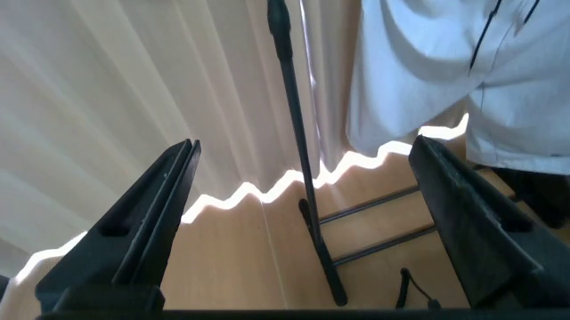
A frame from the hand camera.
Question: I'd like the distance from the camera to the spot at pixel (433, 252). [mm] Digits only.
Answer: 933

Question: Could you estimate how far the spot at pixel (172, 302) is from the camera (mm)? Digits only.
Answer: 991

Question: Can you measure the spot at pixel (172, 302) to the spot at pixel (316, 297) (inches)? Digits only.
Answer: 19.7

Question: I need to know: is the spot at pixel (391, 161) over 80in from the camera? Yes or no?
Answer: no

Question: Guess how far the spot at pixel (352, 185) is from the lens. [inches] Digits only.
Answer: 44.7

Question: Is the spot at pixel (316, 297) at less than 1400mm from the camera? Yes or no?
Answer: yes

